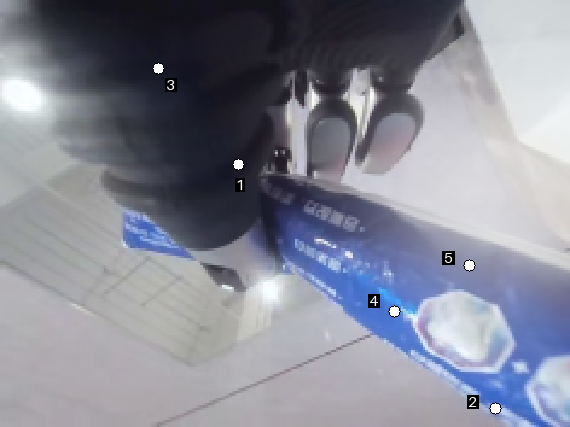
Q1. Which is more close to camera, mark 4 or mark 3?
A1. Mark 3

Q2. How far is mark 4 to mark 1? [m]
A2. Approx. 0.06m

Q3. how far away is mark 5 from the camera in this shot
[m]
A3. Approx. 0.07m

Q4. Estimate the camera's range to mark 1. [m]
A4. Approx. 0.07m

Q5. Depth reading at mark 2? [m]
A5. Approx. 0.07m

